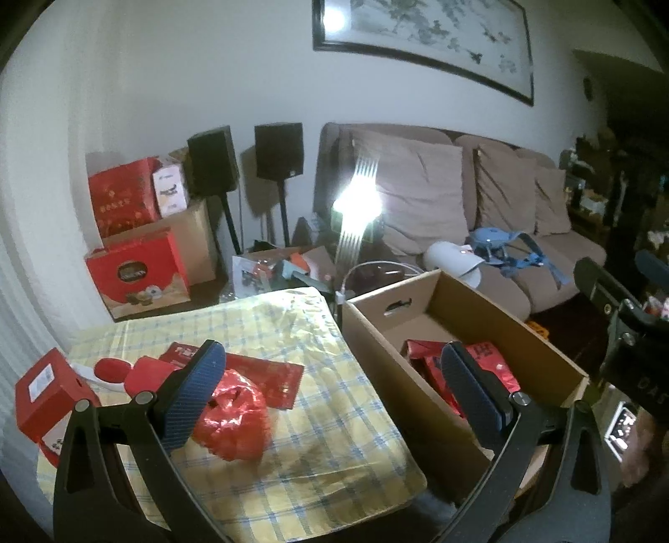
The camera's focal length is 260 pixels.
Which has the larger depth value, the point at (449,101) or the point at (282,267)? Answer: the point at (449,101)
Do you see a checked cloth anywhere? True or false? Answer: true
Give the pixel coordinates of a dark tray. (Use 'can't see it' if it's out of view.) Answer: can't see it
